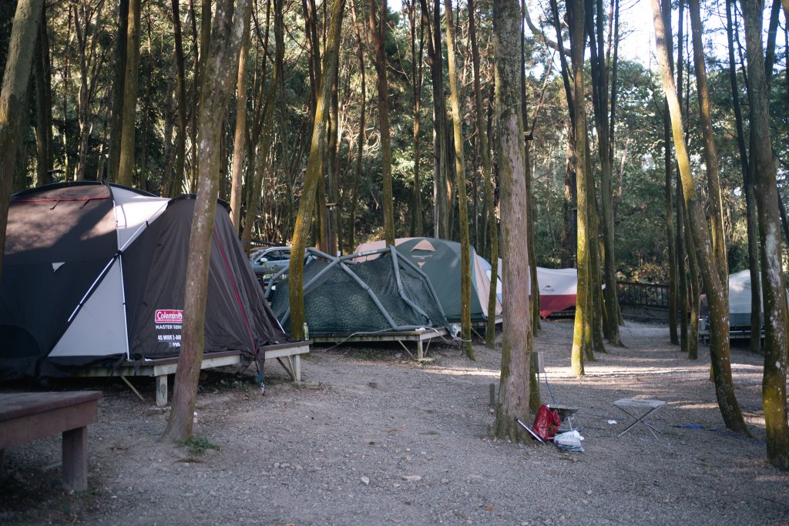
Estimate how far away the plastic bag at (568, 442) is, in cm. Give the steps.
Endpoints: (553, 439), (584, 439)
Actual size ≈ 33.2 cm
Size in pixels = 584 − 553 = 31 px
Focal length ≈ 690 px
Depth = focal length × actual size / size in pixels = 690 × 33.2 / 31 = 739.0 cm
